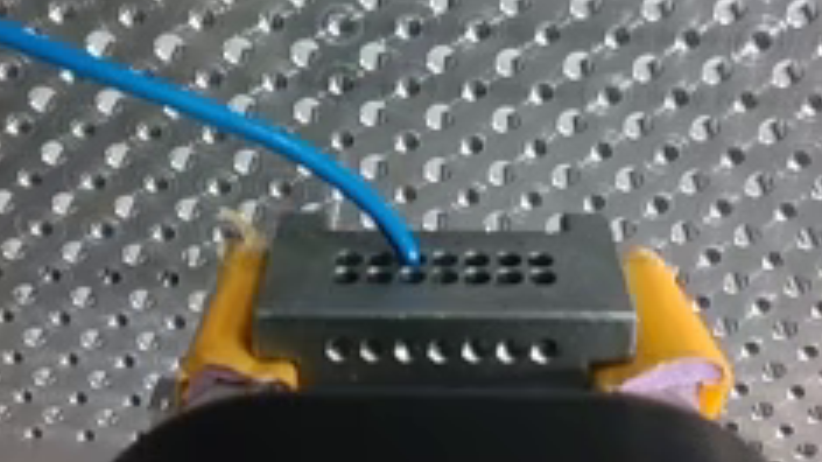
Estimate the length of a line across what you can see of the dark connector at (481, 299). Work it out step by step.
Physical span ≈ 4.1 cm
Endpoints: (253, 299), (631, 299)
Span in the image = 631 − 253 = 378 px
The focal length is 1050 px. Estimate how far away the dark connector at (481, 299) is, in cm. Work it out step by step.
Distance from the camera = focal length × physical span / span in the image = 1050 × 4.1 / 378 = 11.4 cm
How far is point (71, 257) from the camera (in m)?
0.36
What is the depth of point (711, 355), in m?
0.12
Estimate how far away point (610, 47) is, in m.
0.30
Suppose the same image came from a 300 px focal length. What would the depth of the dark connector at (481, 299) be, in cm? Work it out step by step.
Distance from the camera = focal length × physical span / span in the image = 300 × 4.1 / 378 = 3.3 cm
